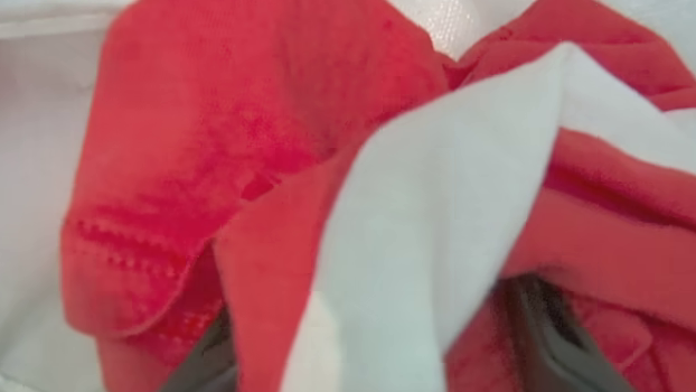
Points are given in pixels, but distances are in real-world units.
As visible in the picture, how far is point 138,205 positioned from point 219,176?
0.014 m

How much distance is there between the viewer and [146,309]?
0.090 meters

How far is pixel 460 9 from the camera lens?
0.153 metres

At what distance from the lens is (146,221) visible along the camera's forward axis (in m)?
0.090

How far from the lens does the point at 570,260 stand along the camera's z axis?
9.1cm

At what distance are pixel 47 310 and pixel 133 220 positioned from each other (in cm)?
4.8

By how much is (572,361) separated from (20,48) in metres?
0.107

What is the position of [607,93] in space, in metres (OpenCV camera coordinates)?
(0.052, -0.020, 0.108)

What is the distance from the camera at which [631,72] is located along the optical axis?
12.5 cm

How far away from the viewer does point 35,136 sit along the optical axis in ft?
0.364

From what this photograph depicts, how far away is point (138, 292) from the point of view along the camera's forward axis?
90 millimetres

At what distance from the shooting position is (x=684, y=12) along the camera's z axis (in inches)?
5.58

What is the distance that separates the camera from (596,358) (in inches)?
2.87

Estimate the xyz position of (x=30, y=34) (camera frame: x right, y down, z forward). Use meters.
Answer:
(-0.056, -0.029, 0.102)

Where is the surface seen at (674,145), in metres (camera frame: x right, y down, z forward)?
(0.065, -0.010, 0.105)

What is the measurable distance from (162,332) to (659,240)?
0.090m
